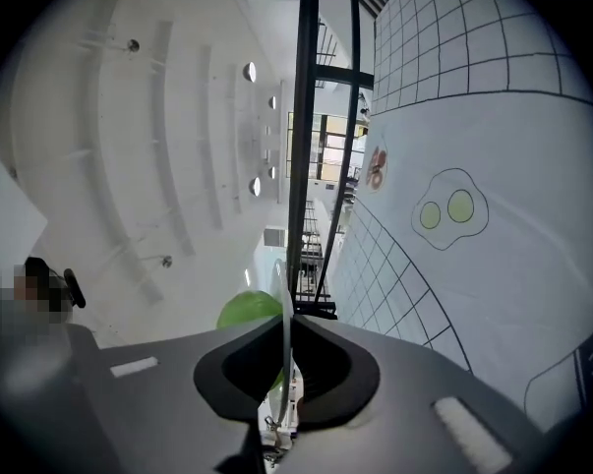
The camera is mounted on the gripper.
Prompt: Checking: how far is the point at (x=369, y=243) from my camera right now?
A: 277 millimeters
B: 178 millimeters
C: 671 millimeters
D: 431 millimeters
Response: D

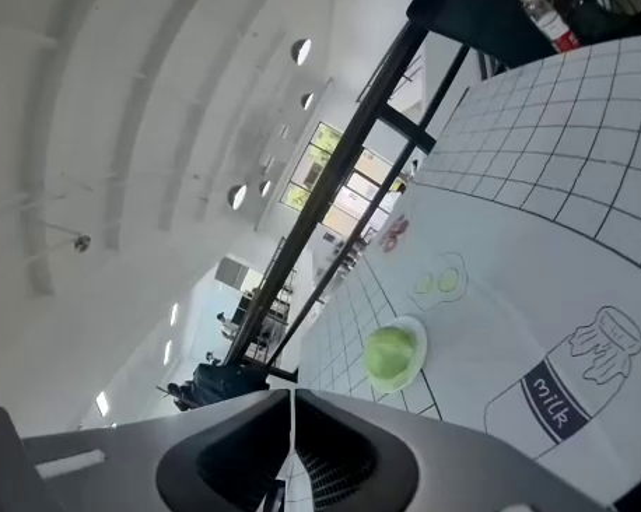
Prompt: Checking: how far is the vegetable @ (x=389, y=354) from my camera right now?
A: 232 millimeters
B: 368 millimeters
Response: B

